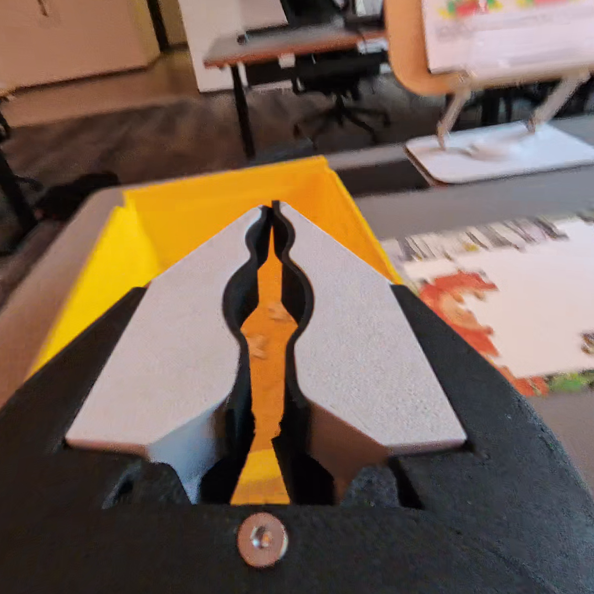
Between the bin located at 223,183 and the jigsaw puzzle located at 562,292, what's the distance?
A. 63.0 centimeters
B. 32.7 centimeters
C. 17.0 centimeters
B
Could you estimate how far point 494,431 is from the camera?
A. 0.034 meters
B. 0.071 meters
B
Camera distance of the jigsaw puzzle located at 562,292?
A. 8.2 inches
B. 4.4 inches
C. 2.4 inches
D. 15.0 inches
D
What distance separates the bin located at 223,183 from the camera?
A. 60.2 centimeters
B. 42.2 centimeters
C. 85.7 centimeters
B
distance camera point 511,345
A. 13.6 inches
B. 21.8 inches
A
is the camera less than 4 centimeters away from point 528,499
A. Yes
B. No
B
